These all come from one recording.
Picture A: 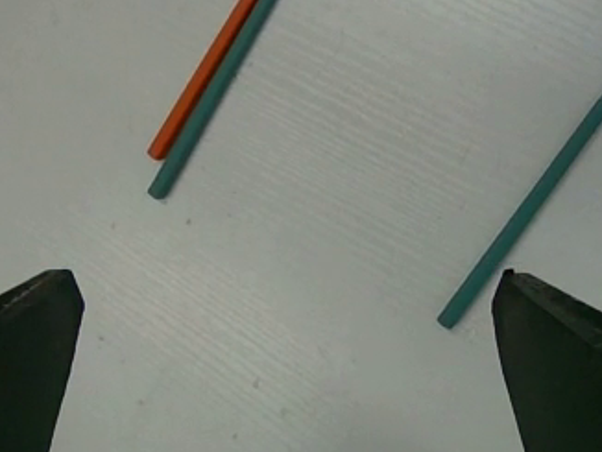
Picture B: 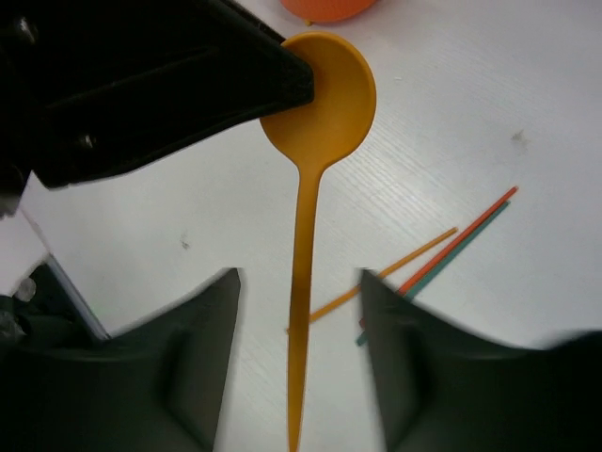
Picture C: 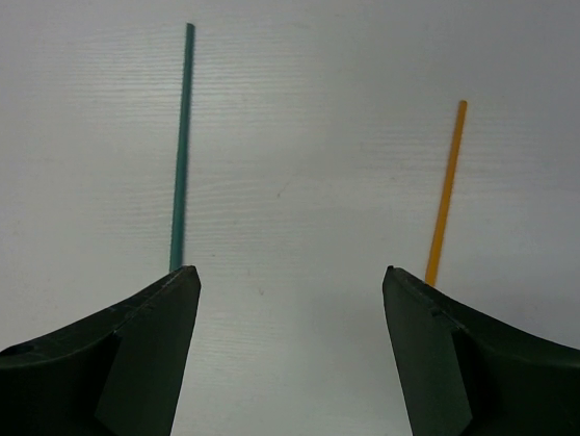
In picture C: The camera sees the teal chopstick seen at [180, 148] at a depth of 278 millimetres.
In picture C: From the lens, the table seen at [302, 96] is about 266 millimetres away.
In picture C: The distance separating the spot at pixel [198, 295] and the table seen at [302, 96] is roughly 162 millimetres.
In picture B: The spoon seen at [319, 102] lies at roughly 127 millimetres from the camera.
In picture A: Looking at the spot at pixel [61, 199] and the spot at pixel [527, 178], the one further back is the spot at pixel [61, 199].
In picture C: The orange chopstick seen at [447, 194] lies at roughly 258 millimetres from the camera.
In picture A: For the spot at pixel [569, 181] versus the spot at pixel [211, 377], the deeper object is the spot at pixel [211, 377].
